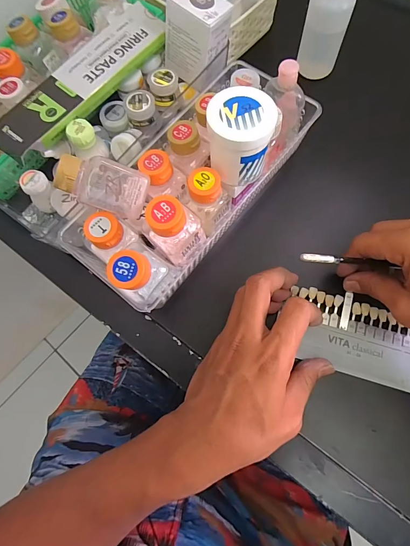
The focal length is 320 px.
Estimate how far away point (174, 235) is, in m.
0.249
